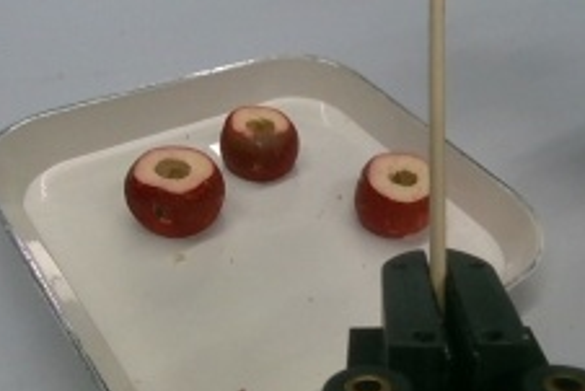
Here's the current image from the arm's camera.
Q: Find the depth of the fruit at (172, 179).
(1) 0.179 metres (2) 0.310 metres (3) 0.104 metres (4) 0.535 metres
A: (1) 0.179 metres
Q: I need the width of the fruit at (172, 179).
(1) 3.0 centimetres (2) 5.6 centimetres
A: (1) 3.0 centimetres
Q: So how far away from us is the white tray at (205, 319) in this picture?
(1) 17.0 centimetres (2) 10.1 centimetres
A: (1) 17.0 centimetres
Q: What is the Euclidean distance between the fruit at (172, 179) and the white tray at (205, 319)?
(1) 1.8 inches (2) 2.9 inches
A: (1) 1.8 inches
